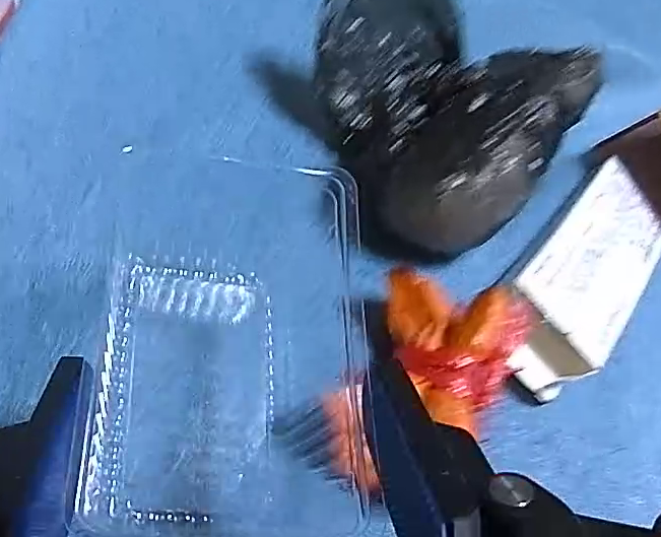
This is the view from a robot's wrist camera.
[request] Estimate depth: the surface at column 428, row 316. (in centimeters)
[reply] Approx. 19.1 centimeters.
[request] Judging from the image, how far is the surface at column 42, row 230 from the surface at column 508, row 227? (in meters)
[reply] Approx. 0.177 meters.
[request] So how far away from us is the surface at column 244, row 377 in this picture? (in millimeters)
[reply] Approx. 183 millimeters.
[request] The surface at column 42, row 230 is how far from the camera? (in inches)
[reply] Approx. 7.4 inches.
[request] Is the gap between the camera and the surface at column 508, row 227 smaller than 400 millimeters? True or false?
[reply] True.
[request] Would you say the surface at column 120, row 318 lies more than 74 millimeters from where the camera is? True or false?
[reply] True.
